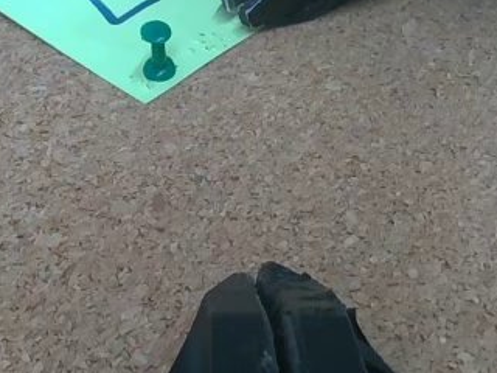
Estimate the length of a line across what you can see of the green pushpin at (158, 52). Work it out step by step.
Physical size ≈ 1.4 cm
Edge pixels: (157, 20), (159, 81)
Apparent size = √((159 - 157)² + (81 - 20)²) = 61 px
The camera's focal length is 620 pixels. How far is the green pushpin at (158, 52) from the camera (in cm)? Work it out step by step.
Distance from the camera = focal length · physical size / apparent size = 620 · 1.4 / 61 = 14.2 cm
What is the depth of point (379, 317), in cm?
10.6
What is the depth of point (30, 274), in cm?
11.1
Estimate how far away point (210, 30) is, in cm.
15.6
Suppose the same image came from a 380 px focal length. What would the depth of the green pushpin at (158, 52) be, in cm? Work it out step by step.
Distance from the camera = focal length · physical size / apparent size = 380 · 1.4 / 61 = 8.7 cm
